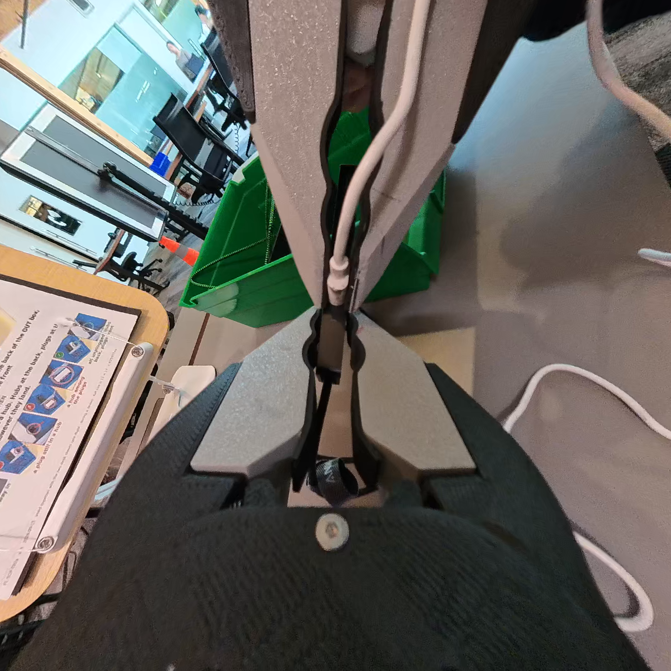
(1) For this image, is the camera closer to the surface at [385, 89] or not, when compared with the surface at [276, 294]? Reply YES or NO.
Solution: YES
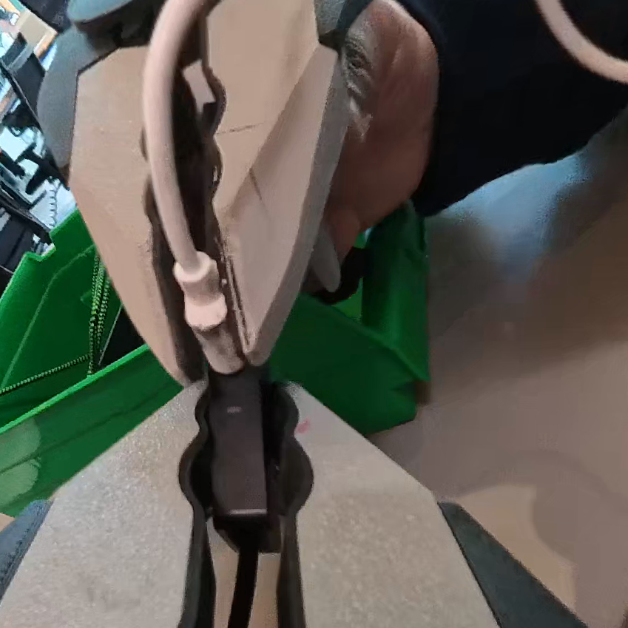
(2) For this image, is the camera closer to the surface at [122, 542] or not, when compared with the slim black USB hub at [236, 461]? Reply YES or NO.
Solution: YES
